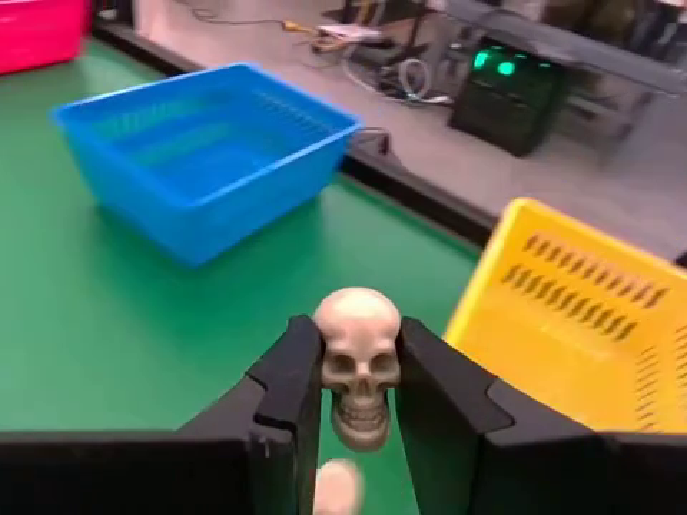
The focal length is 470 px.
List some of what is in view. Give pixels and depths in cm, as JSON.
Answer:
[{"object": "cream-white skull trinket", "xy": [361, 362], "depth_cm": 9.4}, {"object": "yellow bin", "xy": [596, 329], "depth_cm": 28.5}]

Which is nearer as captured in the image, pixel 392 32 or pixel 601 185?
pixel 601 185

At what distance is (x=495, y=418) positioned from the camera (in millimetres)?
63

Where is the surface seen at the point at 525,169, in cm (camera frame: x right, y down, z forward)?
(78.7, -38.2, 206.1)

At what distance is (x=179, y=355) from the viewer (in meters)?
0.210

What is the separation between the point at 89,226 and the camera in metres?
0.257

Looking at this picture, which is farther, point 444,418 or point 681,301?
point 681,301

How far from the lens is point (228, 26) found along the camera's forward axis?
290.3 centimetres

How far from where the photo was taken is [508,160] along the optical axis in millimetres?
2116

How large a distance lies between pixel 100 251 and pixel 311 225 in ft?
0.422

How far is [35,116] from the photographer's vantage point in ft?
1.080

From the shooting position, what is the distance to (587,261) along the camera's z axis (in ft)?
0.894

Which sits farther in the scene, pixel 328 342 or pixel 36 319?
pixel 36 319

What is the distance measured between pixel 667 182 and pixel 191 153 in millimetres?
2496

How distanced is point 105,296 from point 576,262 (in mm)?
259

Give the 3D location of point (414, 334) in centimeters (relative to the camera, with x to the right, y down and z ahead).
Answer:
(1.4, 1.5, 9.4)

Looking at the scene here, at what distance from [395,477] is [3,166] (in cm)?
29.2

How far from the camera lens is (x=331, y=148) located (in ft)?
0.935
